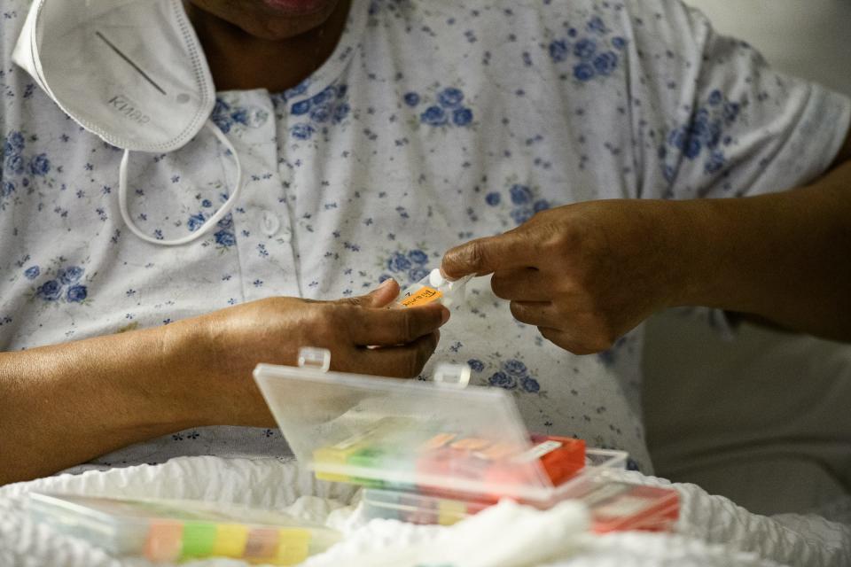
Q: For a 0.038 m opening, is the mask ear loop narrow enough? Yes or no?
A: no
